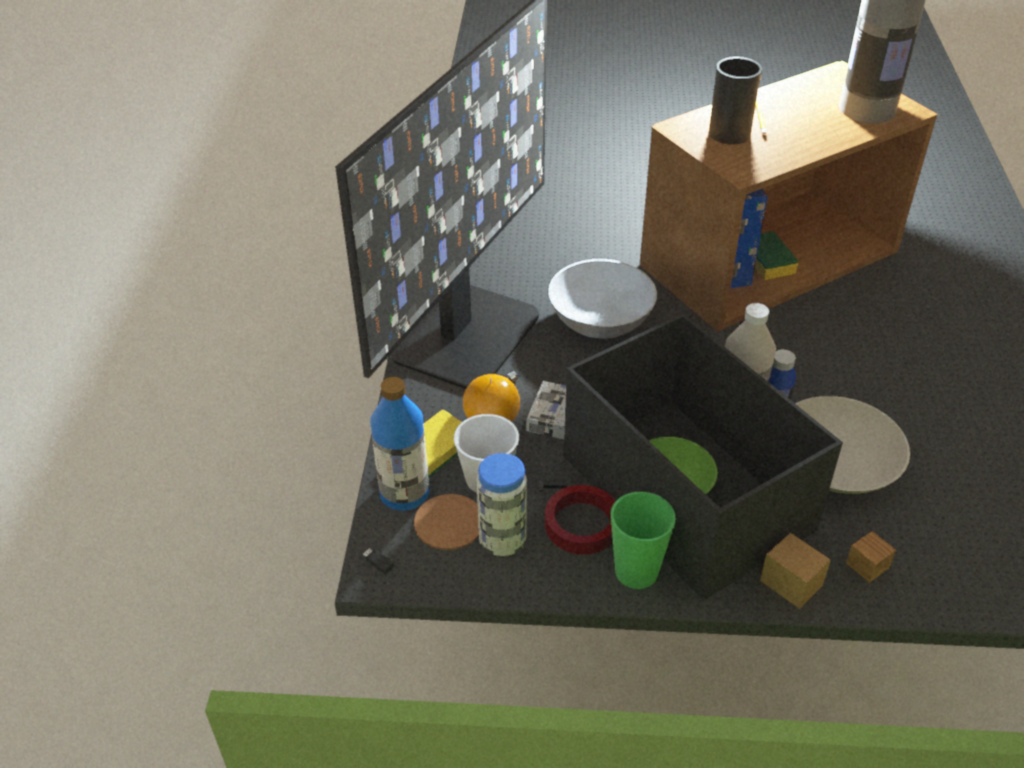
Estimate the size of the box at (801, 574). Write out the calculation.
True size: about 7.5 cm
Edge pixels: (770, 552), (819, 587)
Size in the image = sqrt((819 - 770)^2 + (587 - 552)^2) = 60 px
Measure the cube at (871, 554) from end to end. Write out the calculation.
True size: about 5.2 cm
Edge pixels: (857, 572), (883, 541)
Size in the image = sqrt((883 - 857)^2 + (572 - 541)^2) = 40 px
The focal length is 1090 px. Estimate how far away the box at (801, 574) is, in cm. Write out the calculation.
Depth = focal length * true size / size in the image = 1090 * 7.5 / 60 = 136.2 cm
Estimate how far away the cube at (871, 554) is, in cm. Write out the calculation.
Depth = focal length * true size / size in the image = 1090 * 5.2 / 40 = 141.7 cm
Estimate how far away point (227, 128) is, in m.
3.559
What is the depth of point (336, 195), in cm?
327.0
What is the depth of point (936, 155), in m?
2.131
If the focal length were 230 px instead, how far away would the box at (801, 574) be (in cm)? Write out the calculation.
Depth = focal length * true size / size in the image = 230 * 7.5 / 60 = 28.8 cm
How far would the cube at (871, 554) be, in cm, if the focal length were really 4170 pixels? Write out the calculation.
Depth = focal length * true size / size in the image = 4170 * 5.2 / 40 = 542.1 cm
